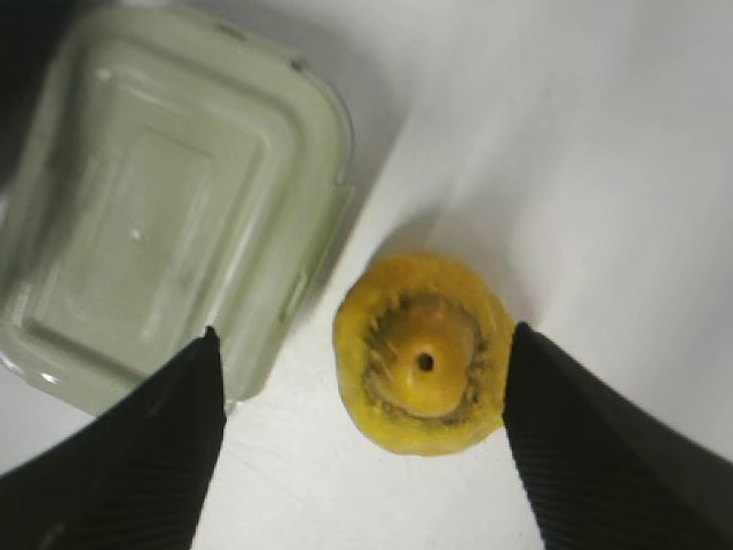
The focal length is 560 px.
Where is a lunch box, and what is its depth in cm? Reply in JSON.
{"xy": [150, 229], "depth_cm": 17.9}
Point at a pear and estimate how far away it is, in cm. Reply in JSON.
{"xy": [424, 350], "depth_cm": 14.9}
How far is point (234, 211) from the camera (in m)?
0.173
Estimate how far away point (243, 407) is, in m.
0.251
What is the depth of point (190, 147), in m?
0.172
